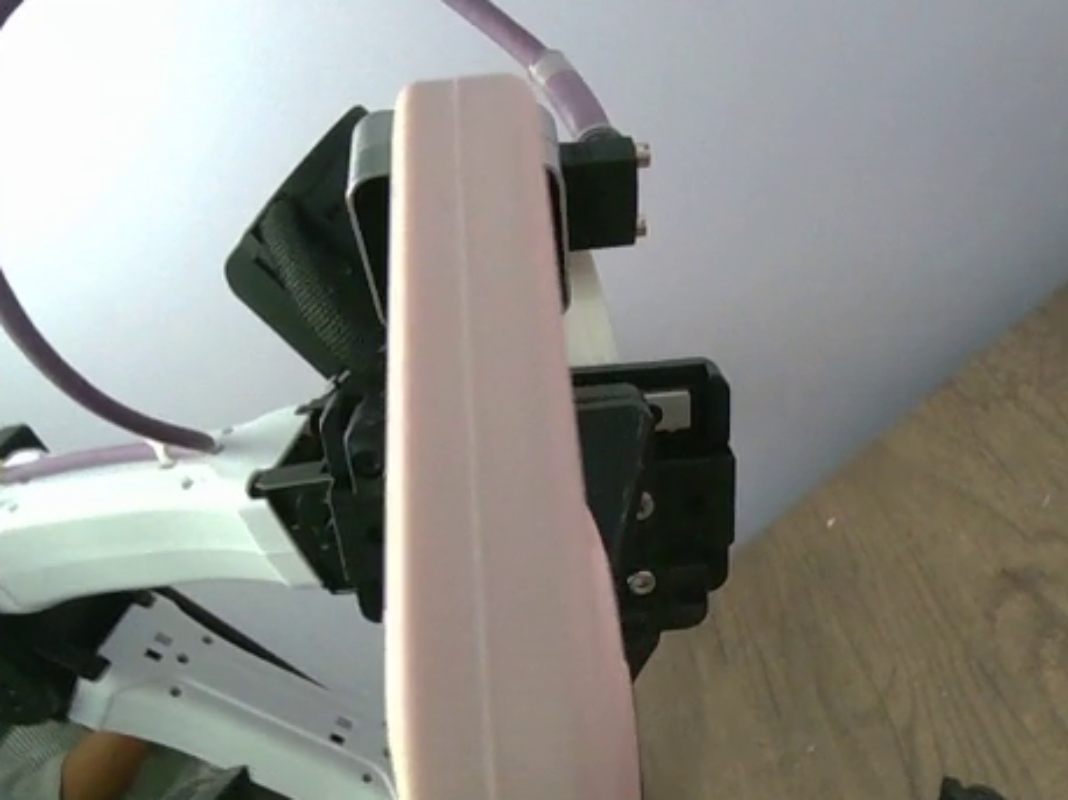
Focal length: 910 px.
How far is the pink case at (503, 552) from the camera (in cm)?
6.5
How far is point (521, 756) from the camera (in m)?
0.06
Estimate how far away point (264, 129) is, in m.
0.62
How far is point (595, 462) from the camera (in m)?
0.20
